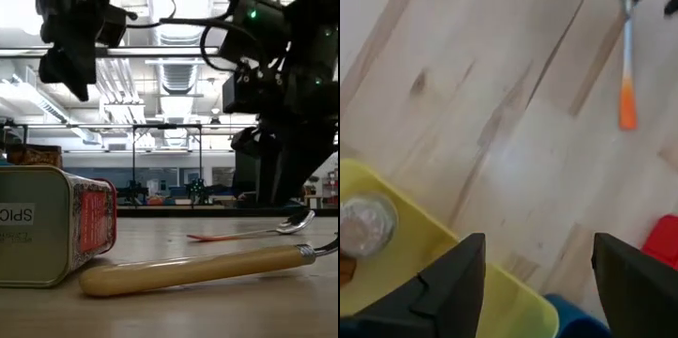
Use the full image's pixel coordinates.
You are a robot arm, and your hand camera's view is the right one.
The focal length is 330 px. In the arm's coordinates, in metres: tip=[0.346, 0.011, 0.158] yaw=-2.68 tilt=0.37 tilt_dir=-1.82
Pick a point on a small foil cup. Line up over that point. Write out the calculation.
Small foil cup: at (362, 223)
Spot straight below the gripper: (473, 198)
Gap right in the picture ≈ -0.075 m
Gap up in the picture ≈ -0.007 m
Picture right, in the arm's axes = (cos(yaw), sin(yaw)) = (cos(-2.68), sin(-2.68)) = (-0.895, -0.445)
Picture up, in the arm's axes = (-sin(yaw), cos(yaw)) = (0.445, -0.895)
Move = gap right × picture right + gap up × picture up = -0.075 × (-0.895, -0.445) + (-0.007) × (0.445, -0.895) = (0.064, 0.040) m
New position = tip + move = (0.346, 0.011) + (0.064, 0.040) = (0.410, 0.051) m
Length of the move = √(0.064² + 0.040²) = 0.075 m
Lined up before moving (within 0.02 m)? 0.075 ≥ 0.02, so no
